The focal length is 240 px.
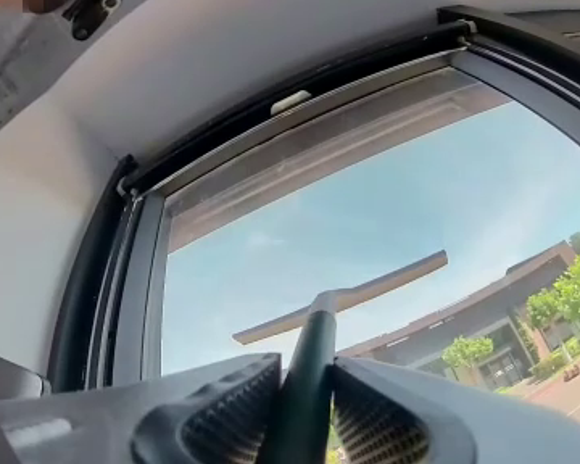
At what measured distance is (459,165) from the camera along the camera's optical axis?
32.0cm

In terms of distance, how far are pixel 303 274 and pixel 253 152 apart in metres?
0.316

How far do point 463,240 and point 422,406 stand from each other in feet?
0.914

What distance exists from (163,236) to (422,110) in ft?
1.912

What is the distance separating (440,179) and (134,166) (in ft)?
2.167

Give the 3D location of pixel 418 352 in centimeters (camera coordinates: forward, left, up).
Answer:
(22.9, -13.7, -12.9)

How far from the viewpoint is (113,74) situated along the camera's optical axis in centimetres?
41.1

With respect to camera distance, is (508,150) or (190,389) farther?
(508,150)

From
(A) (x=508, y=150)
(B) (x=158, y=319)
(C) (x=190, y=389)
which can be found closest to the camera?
(C) (x=190, y=389)

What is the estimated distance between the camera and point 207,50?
429mm

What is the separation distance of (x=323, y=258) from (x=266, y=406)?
27.1 centimetres

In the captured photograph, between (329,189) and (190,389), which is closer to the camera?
(190,389)

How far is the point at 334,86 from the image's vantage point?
413 mm

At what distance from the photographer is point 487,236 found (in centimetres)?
25.5

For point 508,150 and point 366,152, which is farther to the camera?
point 366,152

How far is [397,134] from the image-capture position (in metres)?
0.407

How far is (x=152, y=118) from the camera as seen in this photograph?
1.658 ft

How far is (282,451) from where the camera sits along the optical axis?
71 millimetres

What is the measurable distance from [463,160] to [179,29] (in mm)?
563

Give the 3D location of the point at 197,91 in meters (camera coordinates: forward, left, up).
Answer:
(0.486, 0.204, 0.309)

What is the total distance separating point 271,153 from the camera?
50.9 centimetres

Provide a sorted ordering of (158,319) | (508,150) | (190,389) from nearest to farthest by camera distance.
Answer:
(190,389)
(508,150)
(158,319)

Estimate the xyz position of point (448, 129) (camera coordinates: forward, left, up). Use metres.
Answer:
(0.359, -0.269, 0.178)
